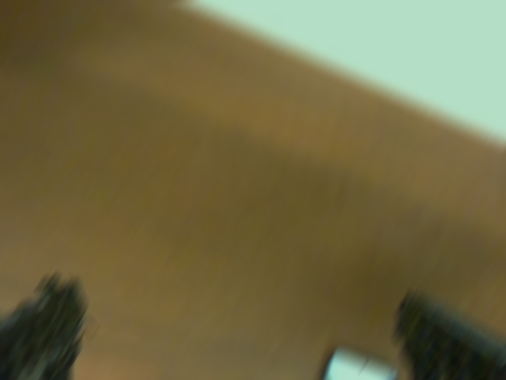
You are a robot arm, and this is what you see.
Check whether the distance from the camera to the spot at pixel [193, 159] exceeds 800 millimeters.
No

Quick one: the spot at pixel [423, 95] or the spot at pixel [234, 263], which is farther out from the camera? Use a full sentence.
When the spot at pixel [234, 263] and the spot at pixel [423, 95] are compared by camera distance, the farther is the spot at pixel [423, 95].

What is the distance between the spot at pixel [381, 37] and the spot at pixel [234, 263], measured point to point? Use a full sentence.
The real-world distance between the spot at pixel [381, 37] and the spot at pixel [234, 263] is approximately 311 millimeters.

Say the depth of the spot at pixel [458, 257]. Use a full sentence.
The camera is separated from the spot at pixel [458, 257] by 430 millimeters.

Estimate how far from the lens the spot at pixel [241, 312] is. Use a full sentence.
As far as I can tell, the spot at pixel [241, 312] is 356 millimeters from the camera.

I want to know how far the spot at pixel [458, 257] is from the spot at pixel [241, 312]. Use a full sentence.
The distance of the spot at pixel [458, 257] from the spot at pixel [241, 312] is about 284 millimeters.

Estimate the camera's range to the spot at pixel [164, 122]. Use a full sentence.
The range from the camera to the spot at pixel [164, 122] is 399 millimeters.

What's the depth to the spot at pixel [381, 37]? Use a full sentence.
Measured from the camera, the spot at pixel [381, 37] is 402 millimeters away.

